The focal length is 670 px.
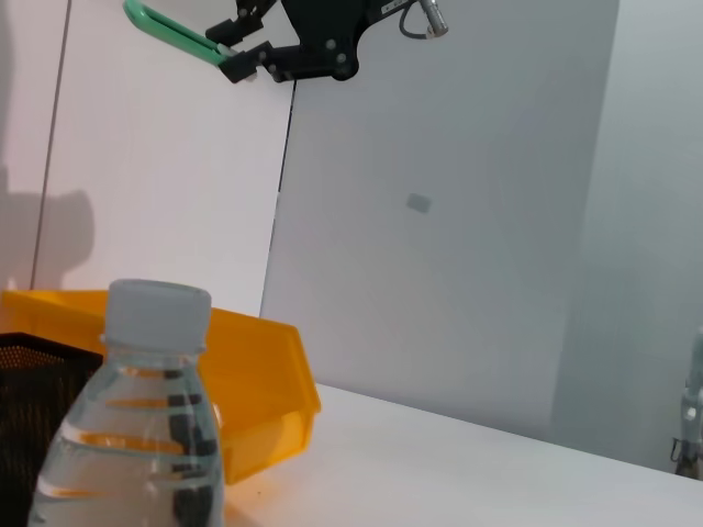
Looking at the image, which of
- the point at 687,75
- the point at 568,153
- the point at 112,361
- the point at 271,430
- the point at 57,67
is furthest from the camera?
the point at 687,75

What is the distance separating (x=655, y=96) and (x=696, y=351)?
35.47 inches

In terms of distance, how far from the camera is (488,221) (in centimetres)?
83.6

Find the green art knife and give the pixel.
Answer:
(166, 31)

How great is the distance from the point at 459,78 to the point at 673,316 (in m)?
1.85

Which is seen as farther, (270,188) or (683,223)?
(683,223)

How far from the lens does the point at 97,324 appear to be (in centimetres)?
47.0

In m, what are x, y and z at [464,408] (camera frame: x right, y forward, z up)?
(0.152, 0.847, -0.181)

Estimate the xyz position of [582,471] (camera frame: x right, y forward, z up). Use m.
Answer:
(0.245, 0.693, -0.211)

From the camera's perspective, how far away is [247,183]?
834mm

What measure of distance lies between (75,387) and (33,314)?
0.14 meters

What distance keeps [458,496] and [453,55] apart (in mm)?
539

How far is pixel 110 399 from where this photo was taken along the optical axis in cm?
20.1

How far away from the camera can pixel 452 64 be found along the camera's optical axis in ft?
2.77

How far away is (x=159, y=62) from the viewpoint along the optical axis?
653 mm

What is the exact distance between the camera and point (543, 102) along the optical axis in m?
0.82

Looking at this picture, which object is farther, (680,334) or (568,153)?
(680,334)

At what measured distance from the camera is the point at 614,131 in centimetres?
237.9
